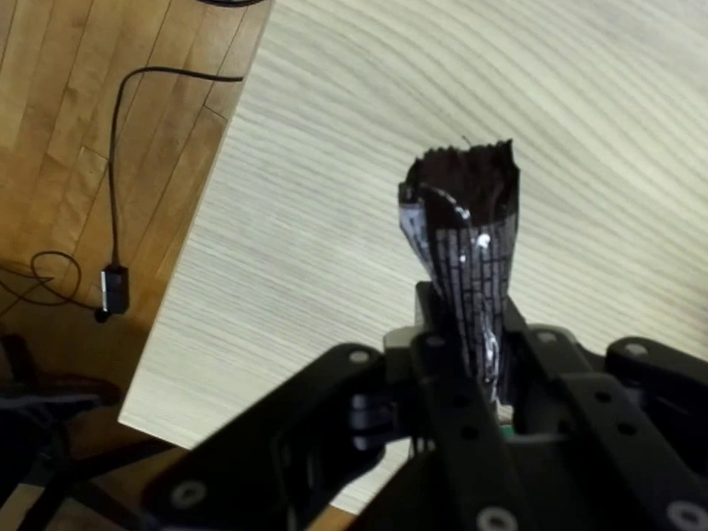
the spot at pixel 212,178 distance from viewpoint ... 0.27 m
depth of the wooden table at 314,243 ... 0.28 m
camera proximity the spot at pixel 129,339 vs the spot at pixel 695,264 ... the spot at pixel 695,264
closest between the spot at pixel 327,246 and the spot at pixel 476,477 ... the spot at pixel 476,477
measured distance the wooden table at 314,243 to the spot at pixel 476,477 ... 0.21 m
sensor-to-spot at pixel 91,147 distance ... 1.07 m
distance camera to the spot at pixel 414,217 ... 0.13 m
